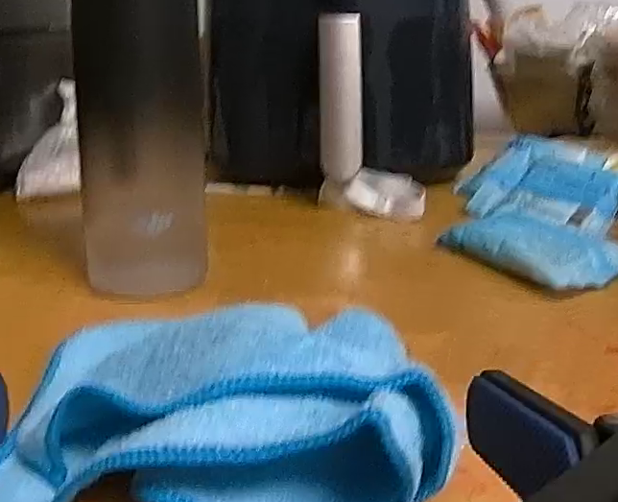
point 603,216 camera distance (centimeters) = 48
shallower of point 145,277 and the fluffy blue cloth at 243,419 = fluffy blue cloth at 243,419
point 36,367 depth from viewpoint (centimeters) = 32
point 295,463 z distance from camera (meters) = 0.20
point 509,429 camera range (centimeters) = 12
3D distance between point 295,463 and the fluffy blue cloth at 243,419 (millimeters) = 20
